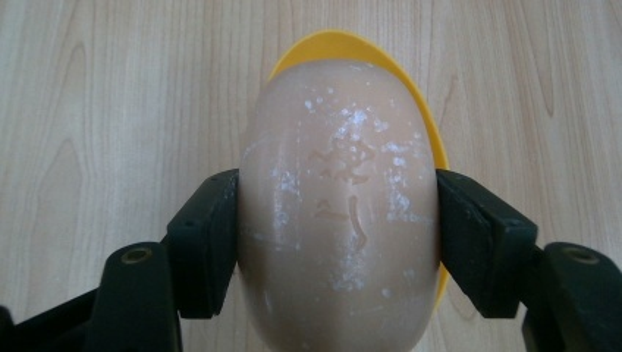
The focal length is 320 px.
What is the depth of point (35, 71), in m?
0.19
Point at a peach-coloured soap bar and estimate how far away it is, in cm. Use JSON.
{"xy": [338, 248], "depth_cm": 6.9}
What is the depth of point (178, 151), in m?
0.18
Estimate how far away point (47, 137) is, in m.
0.18
